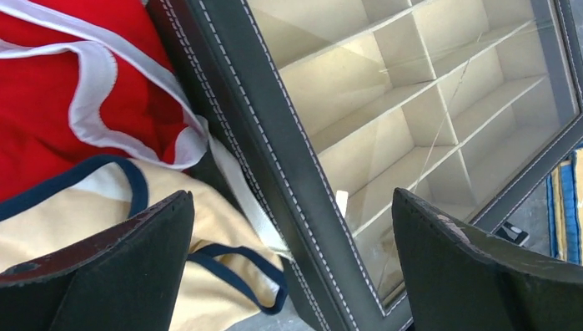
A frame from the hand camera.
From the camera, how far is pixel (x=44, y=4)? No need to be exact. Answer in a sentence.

From the lens, pixel (x=44, y=4) is about 18 cm away.

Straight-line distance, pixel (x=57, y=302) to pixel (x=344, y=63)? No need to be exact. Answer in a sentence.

A straight line from pixel (x=57, y=302) to pixel (x=344, y=63) would be 27 cm long.

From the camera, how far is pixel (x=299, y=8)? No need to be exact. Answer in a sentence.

Seen from the camera, pixel (x=299, y=8) lies at a depth of 27 cm.

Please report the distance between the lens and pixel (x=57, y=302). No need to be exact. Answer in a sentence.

Pixel (x=57, y=302) lies at roughly 7 cm from the camera.

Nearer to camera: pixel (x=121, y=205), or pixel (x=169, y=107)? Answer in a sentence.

Comparing pixel (x=121, y=205) and pixel (x=169, y=107), the smaller distance from the camera belongs to pixel (x=121, y=205).

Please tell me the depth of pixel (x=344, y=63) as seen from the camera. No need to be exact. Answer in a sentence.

In camera coordinates, pixel (x=344, y=63) has a depth of 29 cm.

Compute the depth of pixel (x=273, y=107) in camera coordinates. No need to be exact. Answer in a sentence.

The distance from the camera to pixel (x=273, y=107) is 18 cm.

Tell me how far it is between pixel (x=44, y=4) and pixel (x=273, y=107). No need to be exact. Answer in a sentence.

Taking depth into account, pixel (x=44, y=4) and pixel (x=273, y=107) are 12 cm apart.

